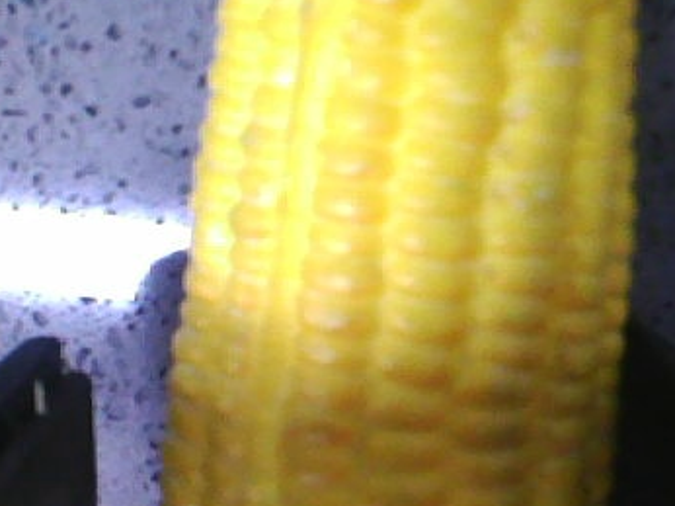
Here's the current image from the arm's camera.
- Looking at this frame, how far are the fingertips from the corn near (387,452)? Report lengths in mm. Tell me briefly.
- Distance from the fingertips to the corn: 26 millimetres.
